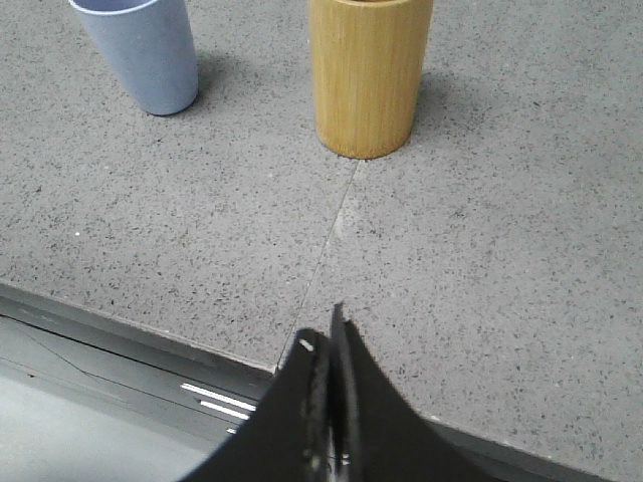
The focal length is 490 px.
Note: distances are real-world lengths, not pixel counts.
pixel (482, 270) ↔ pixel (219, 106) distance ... 259 mm
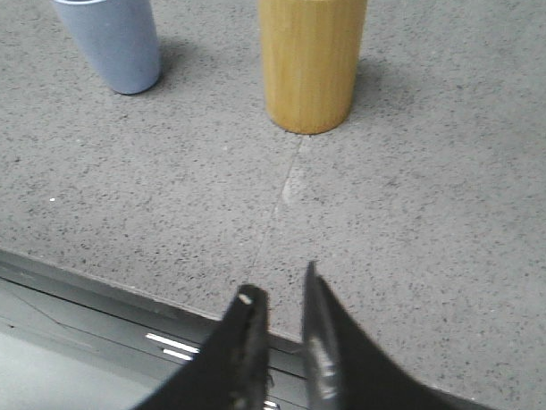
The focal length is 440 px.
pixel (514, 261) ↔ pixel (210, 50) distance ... 344 mm
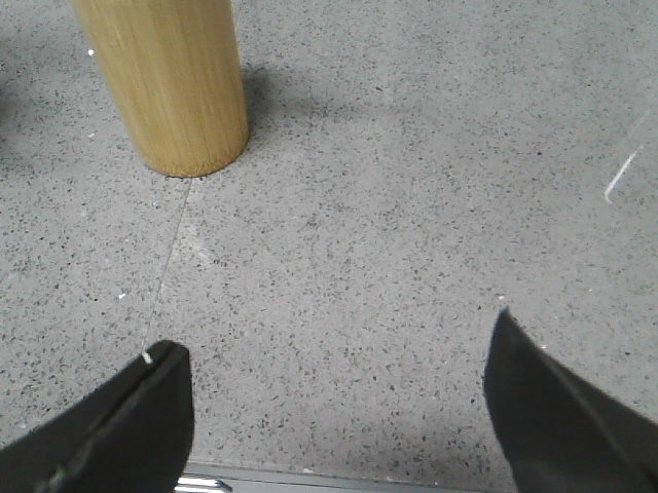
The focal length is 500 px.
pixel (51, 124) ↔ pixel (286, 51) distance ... 186 mm
